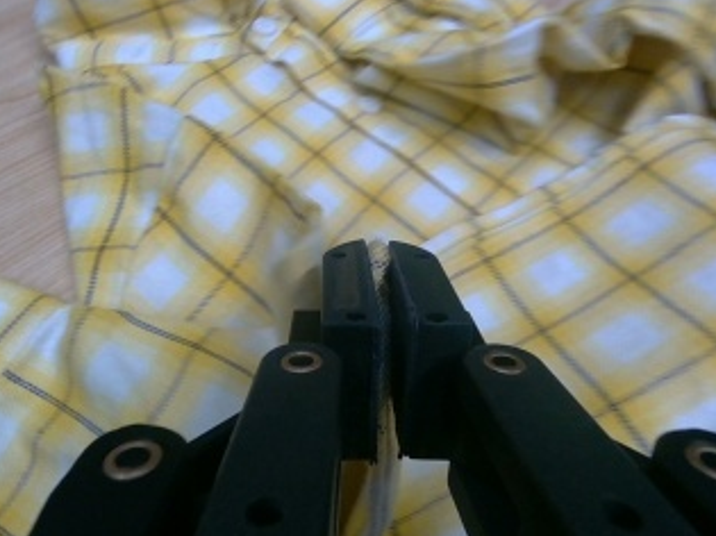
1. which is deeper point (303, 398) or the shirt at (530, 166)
The shirt at (530, 166).
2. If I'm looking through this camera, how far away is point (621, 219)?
Roughly 162 mm from the viewpoint.
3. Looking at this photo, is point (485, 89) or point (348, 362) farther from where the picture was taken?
The farther one is point (485, 89).
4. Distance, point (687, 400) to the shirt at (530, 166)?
It's about 105 mm.
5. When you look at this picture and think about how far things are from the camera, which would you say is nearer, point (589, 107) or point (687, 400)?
The closer one is point (687, 400).
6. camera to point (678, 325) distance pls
Roughly 137 mm from the viewpoint.
